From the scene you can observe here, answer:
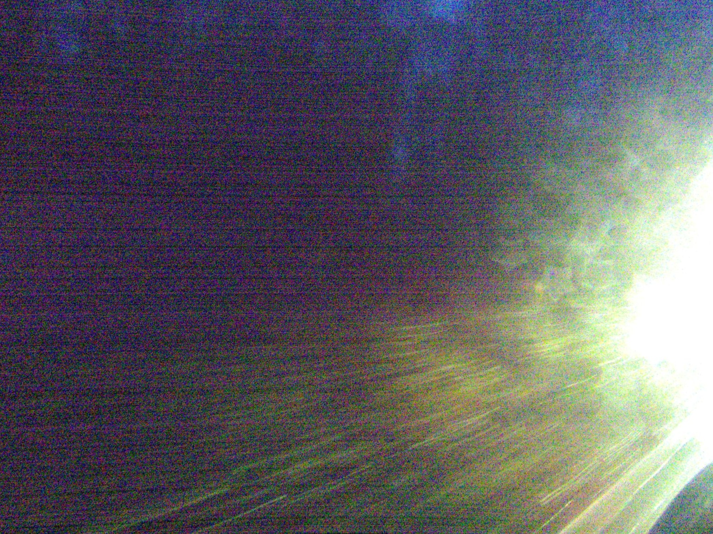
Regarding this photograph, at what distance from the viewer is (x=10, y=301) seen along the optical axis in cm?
304

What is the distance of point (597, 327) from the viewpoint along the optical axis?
6.63 meters

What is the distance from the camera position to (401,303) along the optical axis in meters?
4.95

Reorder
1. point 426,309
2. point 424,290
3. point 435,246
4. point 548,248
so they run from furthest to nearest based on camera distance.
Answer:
point 548,248 > point 435,246 > point 424,290 > point 426,309

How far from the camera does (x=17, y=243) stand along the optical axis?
12.9 feet

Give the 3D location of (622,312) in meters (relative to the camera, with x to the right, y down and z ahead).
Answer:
(4.57, 0.75, 7.70)

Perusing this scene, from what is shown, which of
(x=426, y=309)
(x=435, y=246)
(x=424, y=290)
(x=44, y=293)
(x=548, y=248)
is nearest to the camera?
(x=44, y=293)

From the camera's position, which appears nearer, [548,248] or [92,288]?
[92,288]

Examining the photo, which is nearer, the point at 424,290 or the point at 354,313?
the point at 354,313

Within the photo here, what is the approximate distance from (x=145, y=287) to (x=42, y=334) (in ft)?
2.85

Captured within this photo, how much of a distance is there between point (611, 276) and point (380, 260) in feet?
20.6

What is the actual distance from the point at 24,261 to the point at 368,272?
3375mm

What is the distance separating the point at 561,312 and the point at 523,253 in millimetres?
2828

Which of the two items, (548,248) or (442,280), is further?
(548,248)

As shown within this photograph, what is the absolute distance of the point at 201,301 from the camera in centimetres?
372

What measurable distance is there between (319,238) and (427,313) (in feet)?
7.18

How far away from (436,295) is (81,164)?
45.8ft

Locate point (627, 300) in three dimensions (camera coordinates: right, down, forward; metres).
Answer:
(5.12, 0.60, 8.45)

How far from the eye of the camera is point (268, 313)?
3.94m

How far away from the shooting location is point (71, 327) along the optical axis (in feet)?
9.87

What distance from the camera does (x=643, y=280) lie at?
10.5 m

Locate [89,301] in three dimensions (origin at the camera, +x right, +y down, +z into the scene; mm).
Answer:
(-2013, 246, 3308)

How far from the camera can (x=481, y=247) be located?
912 cm
